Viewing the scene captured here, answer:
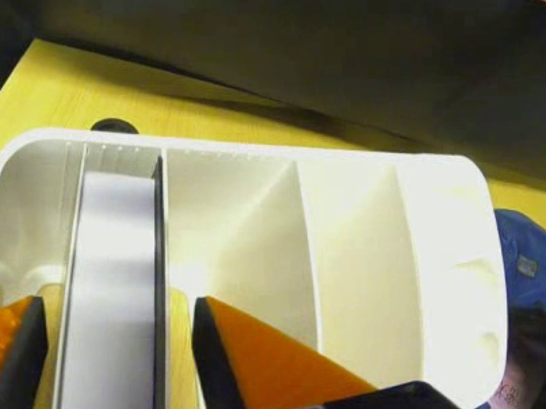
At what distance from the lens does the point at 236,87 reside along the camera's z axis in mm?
446

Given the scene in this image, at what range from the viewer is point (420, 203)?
302 mm

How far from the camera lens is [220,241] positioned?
338 millimetres

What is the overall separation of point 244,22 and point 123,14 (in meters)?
0.109

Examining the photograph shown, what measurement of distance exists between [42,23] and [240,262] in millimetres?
309

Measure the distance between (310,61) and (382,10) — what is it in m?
0.096

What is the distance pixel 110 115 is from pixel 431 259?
328mm

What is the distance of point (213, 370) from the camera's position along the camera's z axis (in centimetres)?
12.2

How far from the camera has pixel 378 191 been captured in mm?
330

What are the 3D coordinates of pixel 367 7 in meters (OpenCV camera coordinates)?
(0.091, -0.177, 0.326)

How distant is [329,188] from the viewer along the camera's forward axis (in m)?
0.325

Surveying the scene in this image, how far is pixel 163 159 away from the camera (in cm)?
22.0

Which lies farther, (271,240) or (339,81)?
(339,81)

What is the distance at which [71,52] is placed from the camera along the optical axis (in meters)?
0.398

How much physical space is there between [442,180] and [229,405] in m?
0.249

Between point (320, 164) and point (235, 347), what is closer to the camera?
point (235, 347)

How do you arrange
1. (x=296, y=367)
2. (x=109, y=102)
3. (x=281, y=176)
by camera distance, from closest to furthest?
1. (x=296, y=367)
2. (x=281, y=176)
3. (x=109, y=102)

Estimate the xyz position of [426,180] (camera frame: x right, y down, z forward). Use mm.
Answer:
(112, -14, 302)

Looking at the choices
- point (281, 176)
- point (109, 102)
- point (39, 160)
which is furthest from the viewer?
point (109, 102)

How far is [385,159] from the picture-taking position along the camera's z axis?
11.96 inches

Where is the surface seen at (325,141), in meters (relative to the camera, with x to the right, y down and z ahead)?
(0.064, -0.081, 0.507)

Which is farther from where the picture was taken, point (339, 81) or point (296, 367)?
point (339, 81)

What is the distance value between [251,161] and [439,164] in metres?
0.143
